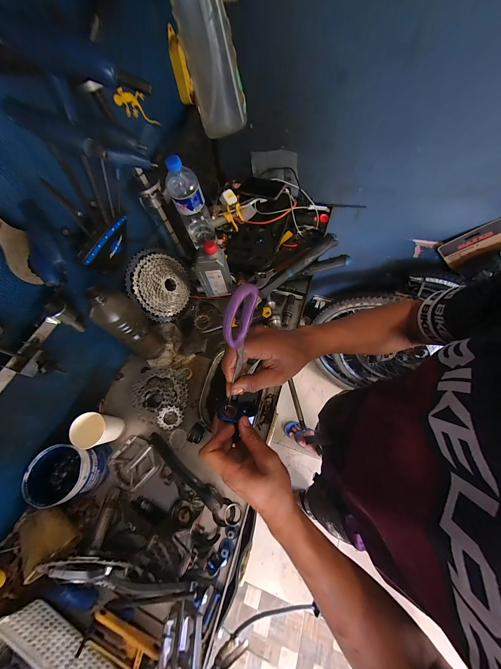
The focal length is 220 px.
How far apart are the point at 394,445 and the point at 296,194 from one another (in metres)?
0.808

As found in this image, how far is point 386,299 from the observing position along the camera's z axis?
877 mm

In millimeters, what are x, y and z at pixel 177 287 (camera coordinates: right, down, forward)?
(-200, -128, 609)

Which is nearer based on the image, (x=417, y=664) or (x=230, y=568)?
(x=417, y=664)

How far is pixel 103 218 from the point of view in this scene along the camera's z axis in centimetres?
38.8

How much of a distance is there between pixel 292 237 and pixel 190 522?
820mm

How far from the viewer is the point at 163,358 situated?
0.614 m

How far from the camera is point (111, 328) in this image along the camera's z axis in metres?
0.436

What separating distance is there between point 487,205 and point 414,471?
852 mm

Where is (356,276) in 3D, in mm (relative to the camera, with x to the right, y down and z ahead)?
(485, -263, 1020)

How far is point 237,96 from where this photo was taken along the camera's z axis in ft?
0.868

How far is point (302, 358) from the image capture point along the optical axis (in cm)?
29.4

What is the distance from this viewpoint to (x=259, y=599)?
1.017 metres

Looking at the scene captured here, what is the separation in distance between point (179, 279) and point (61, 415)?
0.408 m

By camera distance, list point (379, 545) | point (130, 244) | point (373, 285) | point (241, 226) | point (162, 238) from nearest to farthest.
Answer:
point (379, 545) < point (130, 244) < point (162, 238) < point (241, 226) < point (373, 285)

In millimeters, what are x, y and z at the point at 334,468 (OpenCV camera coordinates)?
(165, 264, 439)

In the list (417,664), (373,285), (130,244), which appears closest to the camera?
(417,664)

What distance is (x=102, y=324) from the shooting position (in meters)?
0.419

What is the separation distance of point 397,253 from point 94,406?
3.685 feet

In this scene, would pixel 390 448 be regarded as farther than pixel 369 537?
No

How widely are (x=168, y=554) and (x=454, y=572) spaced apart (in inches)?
19.29

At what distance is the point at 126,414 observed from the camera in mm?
562

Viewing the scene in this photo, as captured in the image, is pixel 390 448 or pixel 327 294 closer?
pixel 390 448
